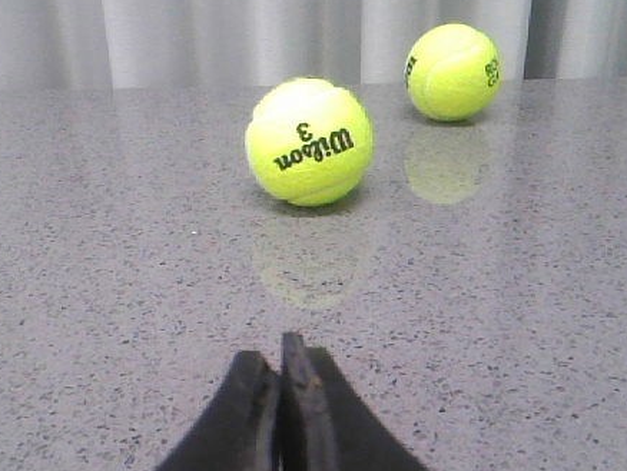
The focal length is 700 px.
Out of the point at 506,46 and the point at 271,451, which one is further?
the point at 506,46

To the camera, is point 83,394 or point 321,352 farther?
point 83,394

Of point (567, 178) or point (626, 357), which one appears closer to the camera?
point (626, 357)

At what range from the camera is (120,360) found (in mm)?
247

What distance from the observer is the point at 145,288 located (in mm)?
292

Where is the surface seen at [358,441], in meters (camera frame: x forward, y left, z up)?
(0.082, -0.005, -0.024)

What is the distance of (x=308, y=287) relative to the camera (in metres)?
0.291

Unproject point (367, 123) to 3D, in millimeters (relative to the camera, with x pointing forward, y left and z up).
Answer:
(349, -26, 55)

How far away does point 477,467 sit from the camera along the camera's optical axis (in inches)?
7.85

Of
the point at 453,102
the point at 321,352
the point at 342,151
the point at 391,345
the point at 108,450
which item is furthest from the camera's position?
the point at 453,102

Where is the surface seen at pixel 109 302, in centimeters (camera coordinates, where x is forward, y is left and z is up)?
(28.2, 8.3, -2.7)

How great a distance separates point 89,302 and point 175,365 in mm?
61

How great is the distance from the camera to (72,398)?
0.227 m

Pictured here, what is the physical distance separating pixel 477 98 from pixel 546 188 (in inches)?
4.20

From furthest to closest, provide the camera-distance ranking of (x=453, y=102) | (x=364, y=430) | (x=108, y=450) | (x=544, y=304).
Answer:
(x=453, y=102), (x=544, y=304), (x=108, y=450), (x=364, y=430)

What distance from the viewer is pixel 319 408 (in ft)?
0.296

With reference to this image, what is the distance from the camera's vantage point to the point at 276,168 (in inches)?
13.17

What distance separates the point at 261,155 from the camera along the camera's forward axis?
336mm

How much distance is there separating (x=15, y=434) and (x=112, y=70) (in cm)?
44.5

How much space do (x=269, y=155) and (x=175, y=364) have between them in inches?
4.90

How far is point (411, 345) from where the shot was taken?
25.3cm

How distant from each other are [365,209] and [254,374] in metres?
0.267

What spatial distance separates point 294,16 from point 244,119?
121 mm
